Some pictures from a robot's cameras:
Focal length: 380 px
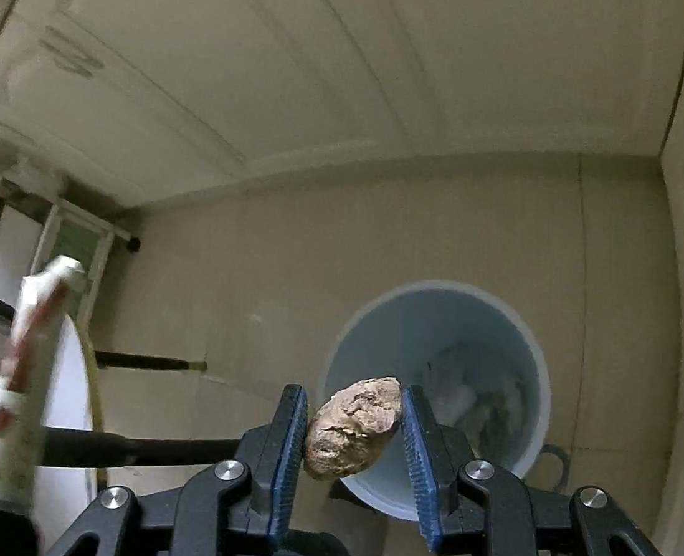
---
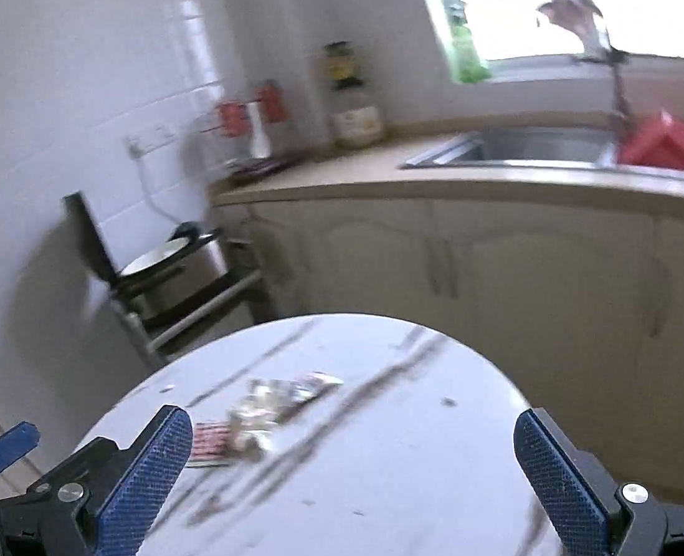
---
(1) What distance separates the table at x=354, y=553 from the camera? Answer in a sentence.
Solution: The camera is separated from the table at x=354, y=553 by 0.23 metres.
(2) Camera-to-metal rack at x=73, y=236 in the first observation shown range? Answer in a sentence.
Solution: In camera coordinates, the metal rack at x=73, y=236 in the first observation shown has a depth of 1.00 metres.
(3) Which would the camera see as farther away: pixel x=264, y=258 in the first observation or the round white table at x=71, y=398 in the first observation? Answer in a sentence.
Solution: Comparing pixel x=264, y=258 in the first observation with the round white table at x=71, y=398 in the first observation, the object at greater depth is pixel x=264, y=258 in the first observation.
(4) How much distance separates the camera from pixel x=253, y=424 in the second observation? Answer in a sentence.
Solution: By my estimate, pixel x=253, y=424 in the second observation is 0.37 metres from the camera.
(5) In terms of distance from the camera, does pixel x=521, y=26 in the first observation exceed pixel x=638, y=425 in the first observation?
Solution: no
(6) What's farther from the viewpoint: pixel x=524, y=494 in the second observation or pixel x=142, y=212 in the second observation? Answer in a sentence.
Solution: Comparing pixel x=524, y=494 in the second observation with pixel x=142, y=212 in the second observation, the object at greater depth is pixel x=142, y=212 in the second observation.
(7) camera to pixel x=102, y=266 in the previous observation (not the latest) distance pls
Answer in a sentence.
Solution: From where the picture was taken, pixel x=102, y=266 in the previous observation (not the latest) is about 1.09 metres away.
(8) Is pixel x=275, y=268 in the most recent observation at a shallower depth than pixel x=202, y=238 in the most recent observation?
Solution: no
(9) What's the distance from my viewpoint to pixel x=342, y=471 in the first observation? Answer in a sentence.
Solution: The distance from the camera to pixel x=342, y=471 in the first observation is 0.11 metres.
